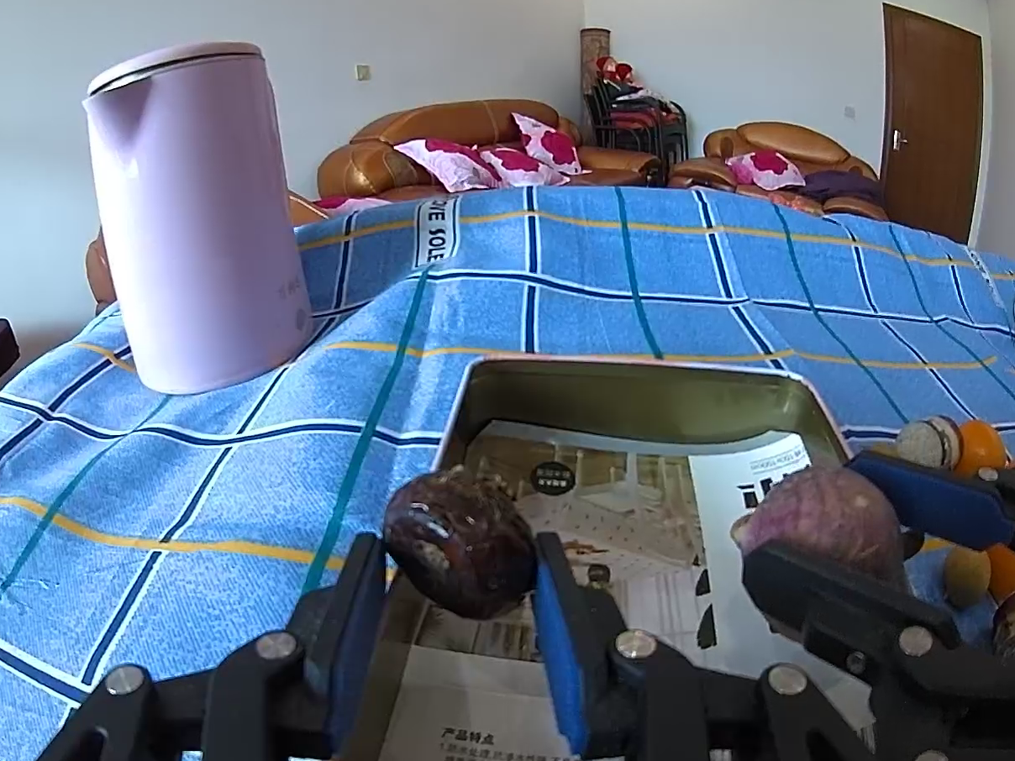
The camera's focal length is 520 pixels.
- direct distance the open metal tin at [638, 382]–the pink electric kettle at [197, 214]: 25.2 cm
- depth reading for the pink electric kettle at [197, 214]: 25.3 cm
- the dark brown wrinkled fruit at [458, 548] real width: 2.8 cm
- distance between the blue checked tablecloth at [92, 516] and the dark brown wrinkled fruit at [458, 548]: 21.0 cm
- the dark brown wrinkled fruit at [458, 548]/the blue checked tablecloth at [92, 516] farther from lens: The blue checked tablecloth
